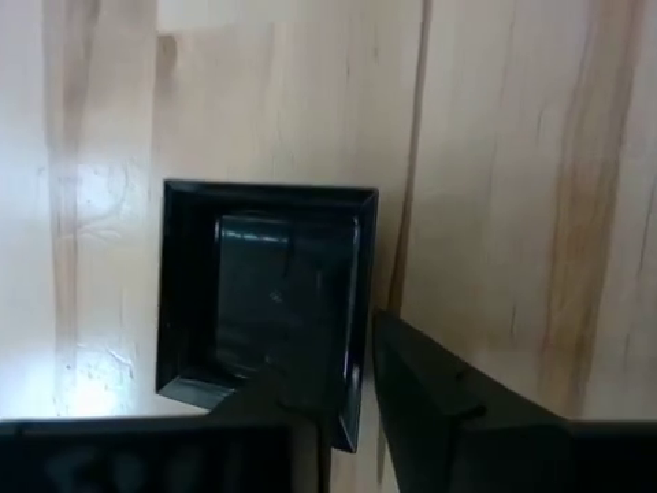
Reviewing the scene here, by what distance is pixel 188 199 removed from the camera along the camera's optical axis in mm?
121

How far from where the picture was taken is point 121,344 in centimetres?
15.4

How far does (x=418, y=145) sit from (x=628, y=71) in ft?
0.151

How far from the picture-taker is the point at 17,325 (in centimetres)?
17.6

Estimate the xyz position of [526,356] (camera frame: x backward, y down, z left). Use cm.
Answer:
(-10.5, 2.6, -4.6)

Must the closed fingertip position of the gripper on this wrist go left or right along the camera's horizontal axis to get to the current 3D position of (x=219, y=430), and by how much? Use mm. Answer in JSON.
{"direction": "left", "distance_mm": 16}

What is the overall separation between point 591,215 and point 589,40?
3.8cm

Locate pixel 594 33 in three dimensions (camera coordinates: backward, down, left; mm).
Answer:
(-97, -46, -57)

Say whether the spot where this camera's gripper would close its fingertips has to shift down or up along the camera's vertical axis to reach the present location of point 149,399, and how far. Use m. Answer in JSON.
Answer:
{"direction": "down", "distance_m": 0.033}

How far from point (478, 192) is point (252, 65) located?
0.242 feet

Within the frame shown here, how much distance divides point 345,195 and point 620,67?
6.4 centimetres

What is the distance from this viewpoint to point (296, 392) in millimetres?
66

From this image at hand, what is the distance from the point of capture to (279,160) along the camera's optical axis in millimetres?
127

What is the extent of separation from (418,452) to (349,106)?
8.5 centimetres

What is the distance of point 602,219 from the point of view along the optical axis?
9.8cm

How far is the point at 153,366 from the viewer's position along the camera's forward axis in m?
0.149

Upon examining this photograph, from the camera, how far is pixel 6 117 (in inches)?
6.80

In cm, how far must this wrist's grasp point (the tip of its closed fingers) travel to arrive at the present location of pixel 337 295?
1.0

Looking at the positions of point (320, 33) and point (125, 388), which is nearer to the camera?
point (320, 33)

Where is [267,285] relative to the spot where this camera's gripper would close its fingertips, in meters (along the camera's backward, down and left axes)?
(-0.013, -0.009, 0.024)

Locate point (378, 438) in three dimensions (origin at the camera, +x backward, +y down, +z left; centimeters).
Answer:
(-12.0, 5.2, -1.3)

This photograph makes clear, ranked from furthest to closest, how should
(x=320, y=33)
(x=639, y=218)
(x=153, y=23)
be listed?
(x=153, y=23), (x=320, y=33), (x=639, y=218)

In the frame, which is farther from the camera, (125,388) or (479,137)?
(125,388)

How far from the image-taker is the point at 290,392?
0.215 ft

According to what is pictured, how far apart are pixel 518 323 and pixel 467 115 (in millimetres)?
51

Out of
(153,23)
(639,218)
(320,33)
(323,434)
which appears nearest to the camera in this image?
(323,434)

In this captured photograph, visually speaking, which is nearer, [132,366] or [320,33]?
[320,33]
